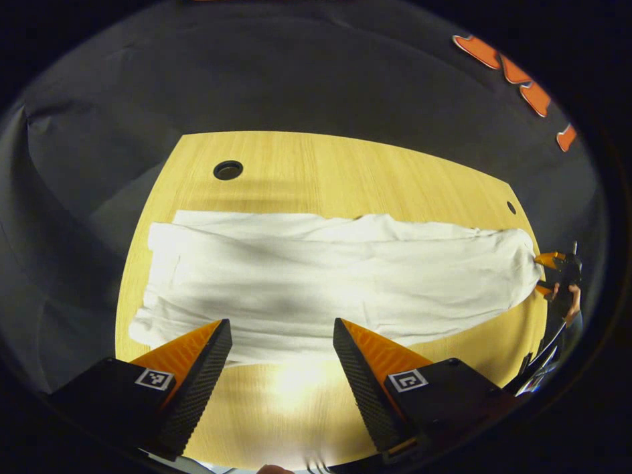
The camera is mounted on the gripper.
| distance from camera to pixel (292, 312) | 25.4 centimeters. |
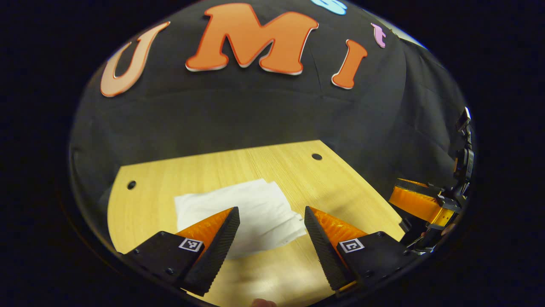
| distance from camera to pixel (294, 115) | 51.9 centimeters. |
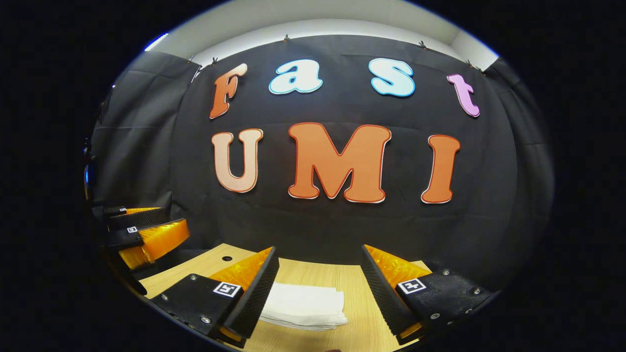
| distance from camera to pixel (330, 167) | 54.6 centimeters. |
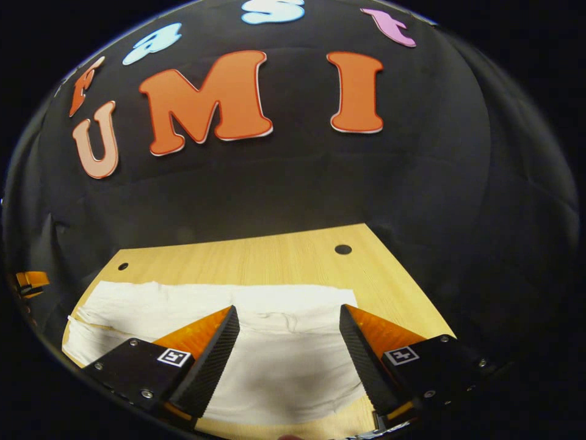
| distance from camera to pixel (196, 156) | 44.7 centimeters. |
